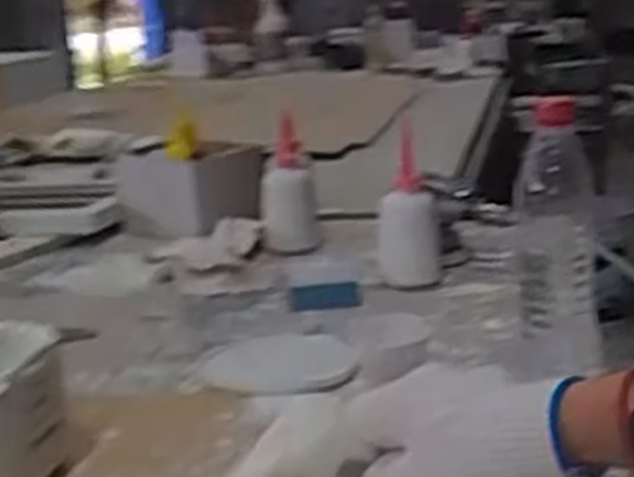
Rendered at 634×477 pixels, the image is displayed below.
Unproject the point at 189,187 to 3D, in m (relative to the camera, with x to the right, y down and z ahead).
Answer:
(-0.164, -0.065, 1.377)

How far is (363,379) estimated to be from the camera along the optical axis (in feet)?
2.670

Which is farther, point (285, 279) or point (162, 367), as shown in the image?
point (285, 279)

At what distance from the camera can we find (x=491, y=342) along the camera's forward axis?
0.905m

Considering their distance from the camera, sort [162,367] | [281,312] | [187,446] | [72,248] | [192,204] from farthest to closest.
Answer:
[192,204], [72,248], [281,312], [162,367], [187,446]

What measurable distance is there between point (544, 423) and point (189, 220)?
997 millimetres

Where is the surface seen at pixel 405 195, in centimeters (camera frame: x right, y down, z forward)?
(9.0, -4.3, 106.8)

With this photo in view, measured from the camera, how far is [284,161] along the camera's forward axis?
1.226 m

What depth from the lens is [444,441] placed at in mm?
505

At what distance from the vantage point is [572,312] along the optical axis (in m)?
0.761

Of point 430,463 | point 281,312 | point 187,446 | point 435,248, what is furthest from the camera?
point 435,248

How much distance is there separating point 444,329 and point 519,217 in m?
0.215

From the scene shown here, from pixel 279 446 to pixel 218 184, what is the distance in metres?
0.808

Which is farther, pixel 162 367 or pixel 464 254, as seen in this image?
pixel 464 254

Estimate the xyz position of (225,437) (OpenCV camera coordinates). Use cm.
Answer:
(-6.2, 13.6, 73.3)

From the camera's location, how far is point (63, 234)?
1.252 meters

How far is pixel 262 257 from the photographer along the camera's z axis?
1155 mm

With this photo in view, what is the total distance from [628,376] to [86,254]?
0.868 metres

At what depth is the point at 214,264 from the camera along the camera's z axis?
3.649 ft

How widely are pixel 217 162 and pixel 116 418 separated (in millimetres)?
603

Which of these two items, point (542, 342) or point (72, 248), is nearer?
point (542, 342)

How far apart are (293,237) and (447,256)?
20.4cm

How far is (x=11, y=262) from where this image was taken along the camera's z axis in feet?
3.994
